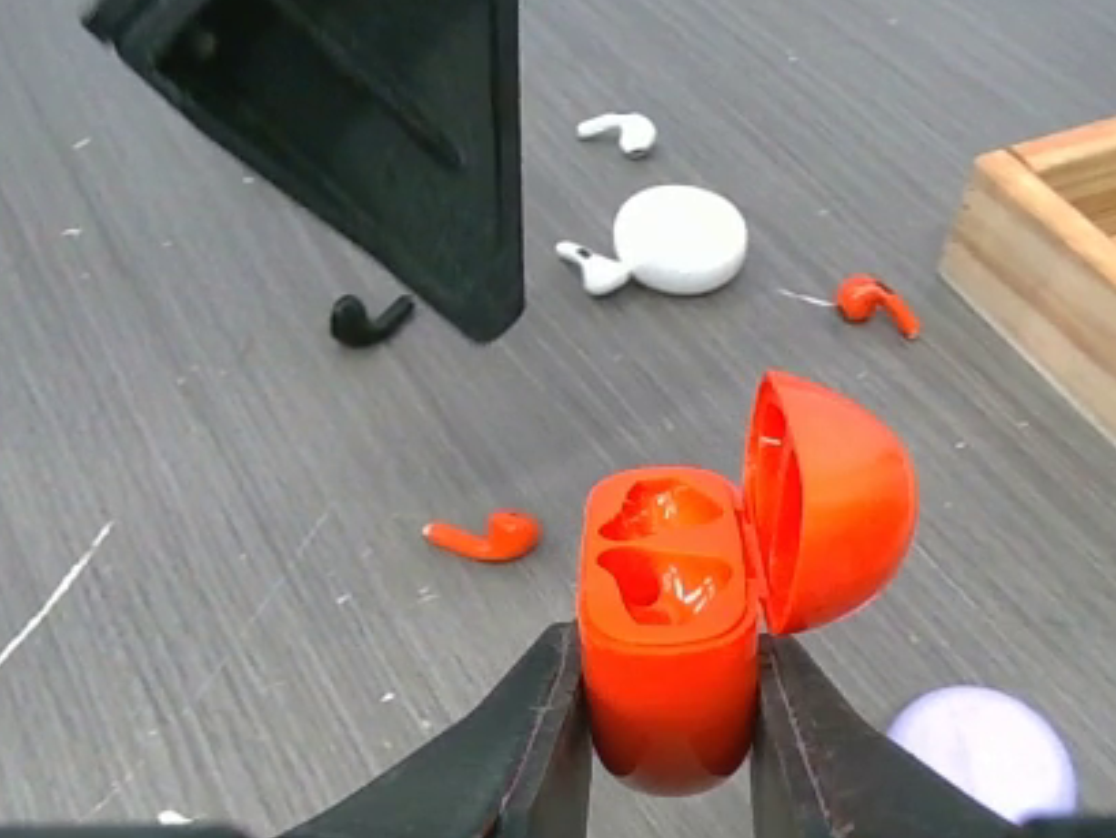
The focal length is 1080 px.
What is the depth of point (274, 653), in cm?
28.5
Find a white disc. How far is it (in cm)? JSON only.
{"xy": [680, 238], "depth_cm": 38.8}
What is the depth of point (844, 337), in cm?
38.7
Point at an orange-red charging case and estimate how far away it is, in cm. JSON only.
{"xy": [691, 555], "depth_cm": 12.9}
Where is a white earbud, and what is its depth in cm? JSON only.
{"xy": [637, 132], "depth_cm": 44.1}
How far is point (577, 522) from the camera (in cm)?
32.3
